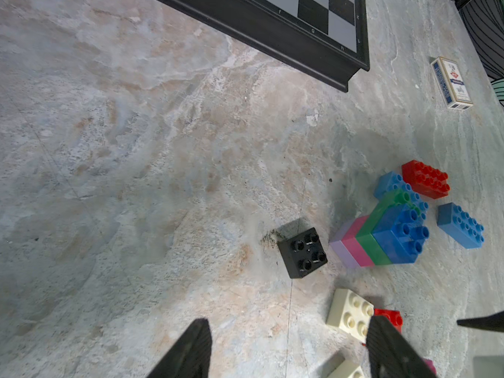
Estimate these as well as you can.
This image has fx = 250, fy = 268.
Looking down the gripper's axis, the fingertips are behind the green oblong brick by 5.3 inches.
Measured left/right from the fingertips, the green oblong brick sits 3.9 inches to the right.
